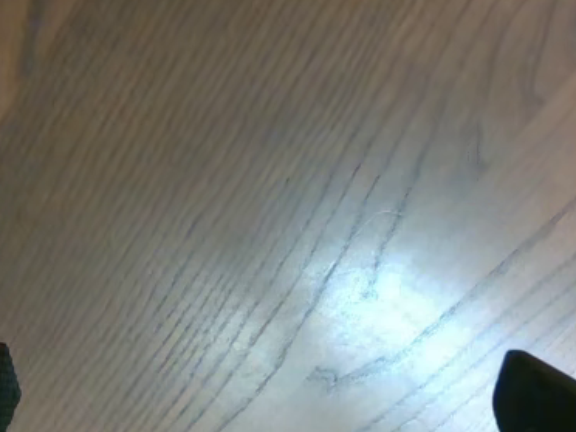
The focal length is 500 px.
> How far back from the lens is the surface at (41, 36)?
17.8 centimeters.
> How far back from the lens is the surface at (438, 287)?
24.4 centimeters.
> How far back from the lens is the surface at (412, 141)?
21.8 centimeters.
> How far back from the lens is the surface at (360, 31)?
19.8 centimeters.
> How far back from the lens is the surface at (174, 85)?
19.3 centimeters.
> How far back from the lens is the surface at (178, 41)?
18.7 centimeters.
